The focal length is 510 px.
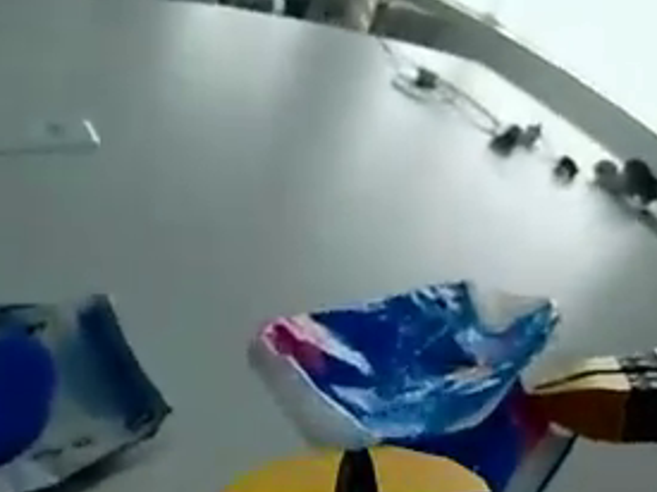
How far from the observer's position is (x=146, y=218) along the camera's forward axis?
0.396 metres

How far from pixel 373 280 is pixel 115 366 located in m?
0.246

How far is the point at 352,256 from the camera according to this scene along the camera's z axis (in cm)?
46.3

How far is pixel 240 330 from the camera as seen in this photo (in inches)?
13.42

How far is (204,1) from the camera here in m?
2.157

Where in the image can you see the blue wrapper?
[407,357]

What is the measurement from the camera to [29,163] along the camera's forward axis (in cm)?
38.8

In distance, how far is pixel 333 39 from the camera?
1162 millimetres

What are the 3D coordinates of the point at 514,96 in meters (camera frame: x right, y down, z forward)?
(0.602, -0.481, 1.514)

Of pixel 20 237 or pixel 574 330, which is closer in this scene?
pixel 20 237

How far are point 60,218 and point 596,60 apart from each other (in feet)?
7.354

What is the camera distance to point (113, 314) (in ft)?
0.919

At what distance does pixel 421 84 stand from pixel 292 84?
438 mm

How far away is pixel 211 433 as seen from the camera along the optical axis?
0.270 metres

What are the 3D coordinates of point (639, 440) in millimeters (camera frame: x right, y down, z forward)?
(134, 86, 179)

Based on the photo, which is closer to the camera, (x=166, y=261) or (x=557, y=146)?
(x=166, y=261)

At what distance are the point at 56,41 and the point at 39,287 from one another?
0.486 m

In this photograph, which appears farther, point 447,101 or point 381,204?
point 447,101
